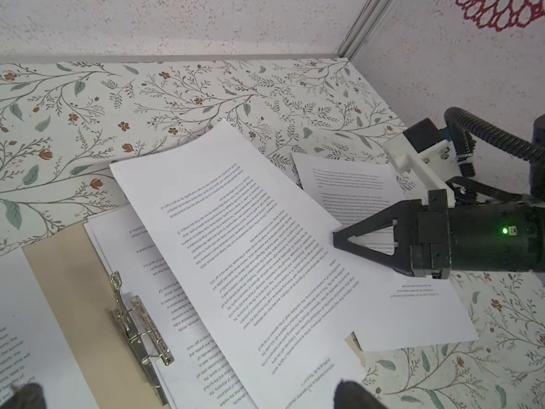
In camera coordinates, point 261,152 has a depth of 0.521 m.
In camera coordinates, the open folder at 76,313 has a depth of 0.263 m.
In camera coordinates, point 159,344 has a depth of 0.266 m.
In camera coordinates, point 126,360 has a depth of 0.264 m.
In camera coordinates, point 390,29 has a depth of 0.827 m.
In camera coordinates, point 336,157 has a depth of 0.603 m.
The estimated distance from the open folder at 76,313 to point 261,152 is 0.356 m.
